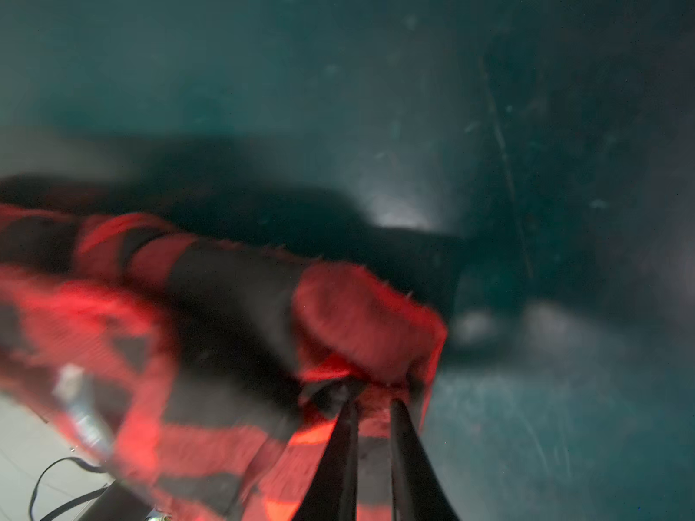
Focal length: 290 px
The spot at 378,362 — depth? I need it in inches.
Looks like 3.1 in.
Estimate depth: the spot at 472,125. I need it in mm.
About 55 mm.
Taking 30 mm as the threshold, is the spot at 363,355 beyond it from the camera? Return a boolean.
True
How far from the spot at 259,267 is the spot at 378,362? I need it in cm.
Close to 4.0 cm.
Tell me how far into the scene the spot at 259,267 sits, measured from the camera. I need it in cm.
That's 7.9 cm.
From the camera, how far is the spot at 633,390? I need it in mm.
It's roughly 68 mm from the lens.
